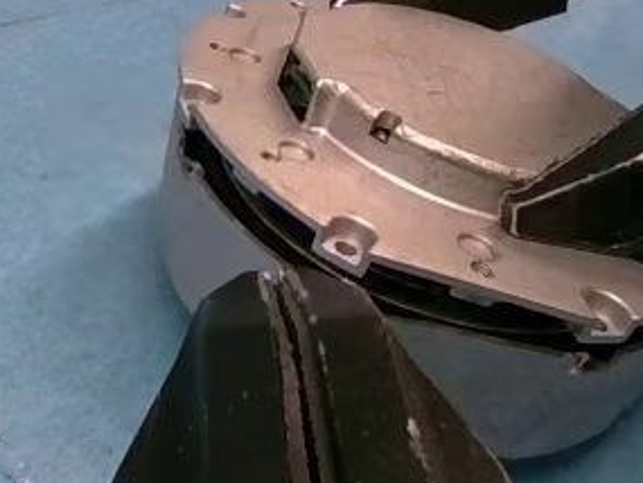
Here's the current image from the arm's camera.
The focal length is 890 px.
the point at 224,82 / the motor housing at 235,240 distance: 27 mm
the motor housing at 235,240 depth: 127 mm
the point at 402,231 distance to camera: 121 mm
